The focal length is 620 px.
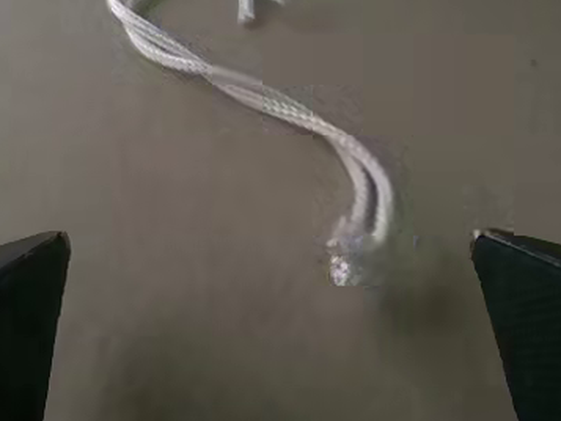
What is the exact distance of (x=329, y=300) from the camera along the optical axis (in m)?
0.117

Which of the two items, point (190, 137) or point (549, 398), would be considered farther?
point (190, 137)

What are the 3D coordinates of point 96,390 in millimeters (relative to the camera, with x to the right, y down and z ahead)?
(-30, 30, 100)

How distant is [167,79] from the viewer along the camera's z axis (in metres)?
0.152

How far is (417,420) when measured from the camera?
0.104 metres

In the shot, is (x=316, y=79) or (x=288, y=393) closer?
(x=288, y=393)

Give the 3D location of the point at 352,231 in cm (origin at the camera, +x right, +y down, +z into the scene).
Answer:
(1.4, 0.4, 12.6)

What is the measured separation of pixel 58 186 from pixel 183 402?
0.186ft

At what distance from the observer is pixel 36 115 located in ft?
0.467

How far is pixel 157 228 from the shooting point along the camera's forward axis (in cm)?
12.5

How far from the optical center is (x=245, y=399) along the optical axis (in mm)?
104

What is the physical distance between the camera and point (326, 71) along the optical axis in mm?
156

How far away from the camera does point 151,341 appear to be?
0.108 meters

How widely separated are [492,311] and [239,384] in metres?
0.042

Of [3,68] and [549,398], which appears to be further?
[3,68]

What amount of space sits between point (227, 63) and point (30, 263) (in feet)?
0.293

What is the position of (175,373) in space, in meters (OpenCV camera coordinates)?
(-0.018, 0.028, 0.105)

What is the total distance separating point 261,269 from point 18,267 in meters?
0.053

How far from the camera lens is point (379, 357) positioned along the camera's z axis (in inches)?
4.35

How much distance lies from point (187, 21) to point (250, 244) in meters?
0.075

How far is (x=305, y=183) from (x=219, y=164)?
1.9 centimetres
